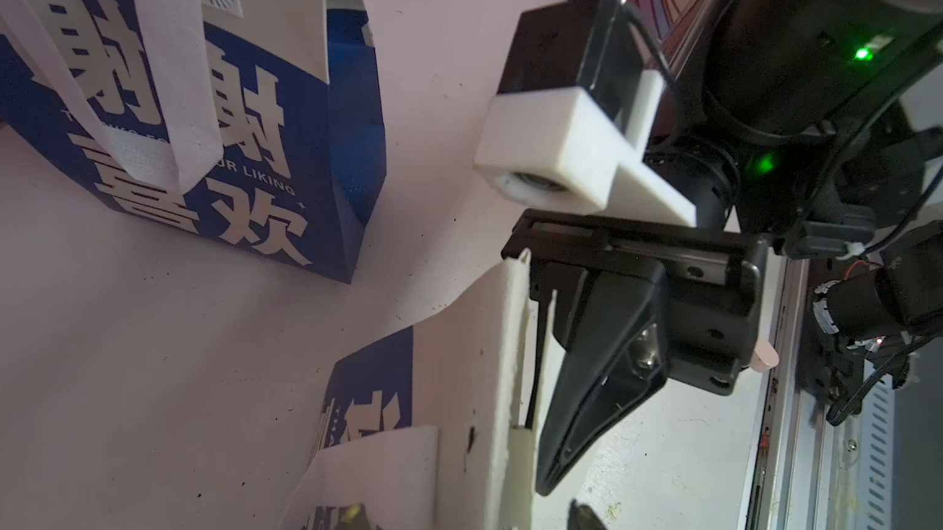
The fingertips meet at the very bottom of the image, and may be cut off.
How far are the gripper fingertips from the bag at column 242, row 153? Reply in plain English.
About 23.2 cm from the bag at column 242, row 153.
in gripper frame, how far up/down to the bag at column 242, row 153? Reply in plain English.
You'd move 4.7 cm up.
